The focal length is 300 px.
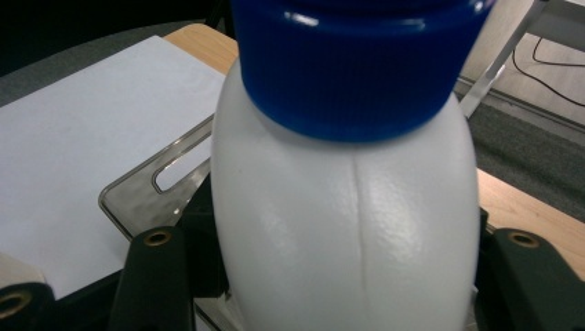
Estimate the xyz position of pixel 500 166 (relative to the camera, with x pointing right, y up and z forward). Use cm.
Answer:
(77.5, -0.4, 110.9)

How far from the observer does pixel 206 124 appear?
0.787 feet

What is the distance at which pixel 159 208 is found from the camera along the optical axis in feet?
0.730

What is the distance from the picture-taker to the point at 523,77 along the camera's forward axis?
1.420 metres

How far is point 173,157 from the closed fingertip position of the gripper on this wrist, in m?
0.151

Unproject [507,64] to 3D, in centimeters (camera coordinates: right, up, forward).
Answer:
(107.1, 50.3, 148.1)

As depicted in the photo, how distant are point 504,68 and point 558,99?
262 mm

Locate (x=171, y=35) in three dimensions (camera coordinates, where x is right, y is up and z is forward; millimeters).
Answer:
(-190, 205, 471)

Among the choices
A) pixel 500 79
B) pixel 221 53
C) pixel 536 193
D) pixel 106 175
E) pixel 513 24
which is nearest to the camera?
pixel 106 175

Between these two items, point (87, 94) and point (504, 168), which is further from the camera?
point (504, 168)

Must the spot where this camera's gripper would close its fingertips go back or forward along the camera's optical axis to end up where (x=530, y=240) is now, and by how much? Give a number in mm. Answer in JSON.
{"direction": "back", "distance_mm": 43}

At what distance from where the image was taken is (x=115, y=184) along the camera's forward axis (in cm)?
20.1

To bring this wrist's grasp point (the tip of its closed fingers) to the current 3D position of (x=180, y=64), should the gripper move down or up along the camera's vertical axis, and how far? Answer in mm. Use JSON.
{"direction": "up", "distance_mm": 143}

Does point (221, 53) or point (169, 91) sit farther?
point (221, 53)

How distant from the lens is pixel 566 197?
1.037 metres

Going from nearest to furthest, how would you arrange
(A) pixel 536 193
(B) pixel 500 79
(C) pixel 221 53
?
(C) pixel 221 53 → (A) pixel 536 193 → (B) pixel 500 79

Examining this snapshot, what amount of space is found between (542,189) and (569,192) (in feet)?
0.286

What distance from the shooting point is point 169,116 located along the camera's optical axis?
34.6 cm

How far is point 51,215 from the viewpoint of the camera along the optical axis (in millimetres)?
267

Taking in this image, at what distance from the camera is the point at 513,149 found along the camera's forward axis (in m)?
1.154

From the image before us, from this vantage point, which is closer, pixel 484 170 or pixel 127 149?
pixel 127 149

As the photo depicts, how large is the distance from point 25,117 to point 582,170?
158.3cm

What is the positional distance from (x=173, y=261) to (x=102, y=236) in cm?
24.0

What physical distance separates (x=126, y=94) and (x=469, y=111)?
4.219ft

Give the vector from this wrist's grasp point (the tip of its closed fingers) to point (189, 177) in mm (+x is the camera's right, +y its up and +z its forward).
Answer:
(-102, -4, 161)

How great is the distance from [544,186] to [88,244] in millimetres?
1344

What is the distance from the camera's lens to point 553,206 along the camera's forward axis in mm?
1019
